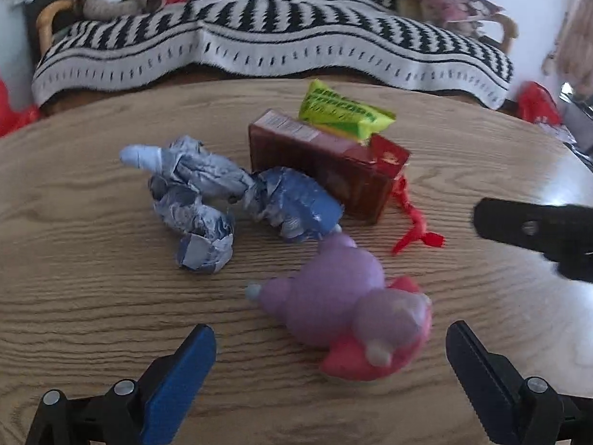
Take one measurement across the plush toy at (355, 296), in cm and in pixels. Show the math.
Real size ≈ 4.7 cm
Opposite edges: (308, 345), (383, 269)
Size in the image = √((383 − 308)² + (345 − 269)²) = 107 px
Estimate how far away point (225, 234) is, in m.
0.149
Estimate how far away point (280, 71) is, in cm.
70.1
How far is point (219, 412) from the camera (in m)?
0.111
